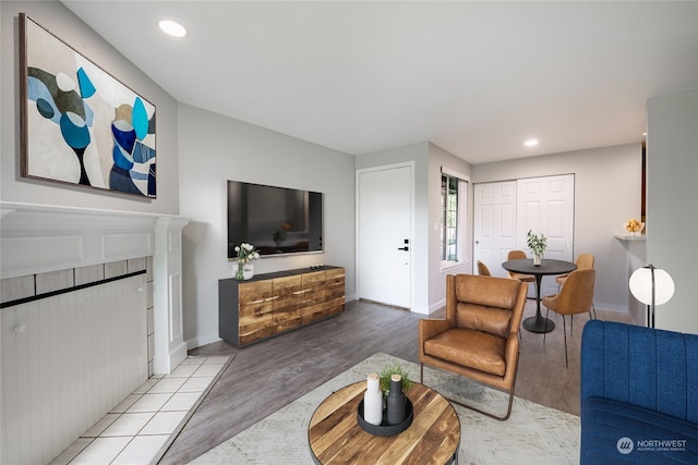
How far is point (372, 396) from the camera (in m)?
1.277
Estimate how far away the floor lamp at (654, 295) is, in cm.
169.8
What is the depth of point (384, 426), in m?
1.256
